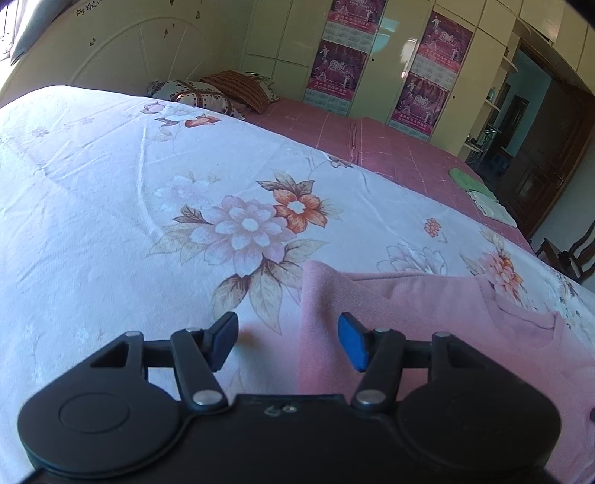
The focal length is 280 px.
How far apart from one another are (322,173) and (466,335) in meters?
0.230

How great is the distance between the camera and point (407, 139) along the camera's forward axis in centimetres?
150.0

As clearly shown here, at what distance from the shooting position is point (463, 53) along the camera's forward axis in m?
1.461

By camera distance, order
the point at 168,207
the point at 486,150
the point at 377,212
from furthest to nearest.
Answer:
the point at 486,150
the point at 377,212
the point at 168,207

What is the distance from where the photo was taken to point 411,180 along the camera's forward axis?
3.334 ft

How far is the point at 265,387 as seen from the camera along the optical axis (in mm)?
138

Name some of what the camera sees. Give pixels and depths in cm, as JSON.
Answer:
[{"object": "floral sheet", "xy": [112, 209], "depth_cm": 19.2}, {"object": "sweater", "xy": [428, 309], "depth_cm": 20.2}]

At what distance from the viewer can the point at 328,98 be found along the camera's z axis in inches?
79.00

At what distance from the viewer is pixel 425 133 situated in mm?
2025

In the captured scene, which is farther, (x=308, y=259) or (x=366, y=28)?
(x=366, y=28)

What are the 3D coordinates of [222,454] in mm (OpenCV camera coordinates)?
(-13, 39, 42)

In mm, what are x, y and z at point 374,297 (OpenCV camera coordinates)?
(60, 32, 192)

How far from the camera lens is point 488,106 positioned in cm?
185.1

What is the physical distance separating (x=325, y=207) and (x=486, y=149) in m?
4.785

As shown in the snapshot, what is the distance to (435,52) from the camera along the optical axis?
5.042ft

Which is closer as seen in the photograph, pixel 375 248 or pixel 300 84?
pixel 375 248

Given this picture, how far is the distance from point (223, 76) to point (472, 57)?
1.966 metres

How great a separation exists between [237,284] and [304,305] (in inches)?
1.88
